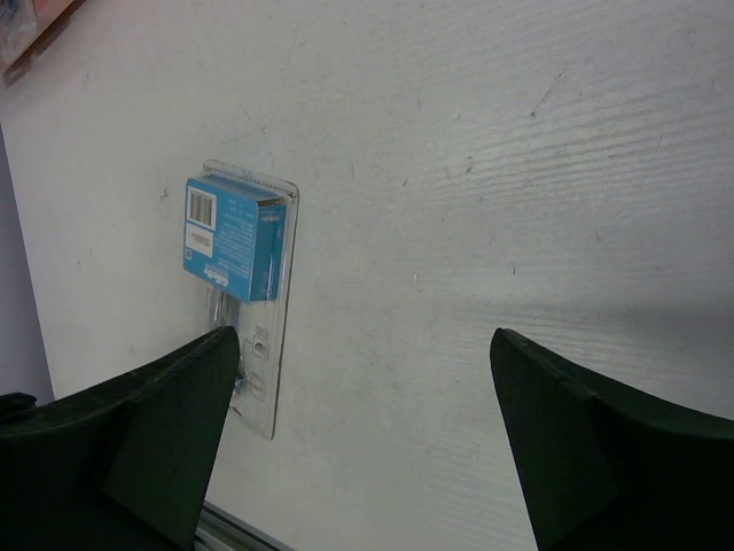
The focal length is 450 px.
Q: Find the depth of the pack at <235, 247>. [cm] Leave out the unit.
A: 29.7
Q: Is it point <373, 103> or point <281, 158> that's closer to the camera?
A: point <373, 103>
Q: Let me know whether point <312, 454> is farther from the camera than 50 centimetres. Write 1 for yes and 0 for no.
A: 0
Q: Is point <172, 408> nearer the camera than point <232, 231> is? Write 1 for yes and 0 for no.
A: 1
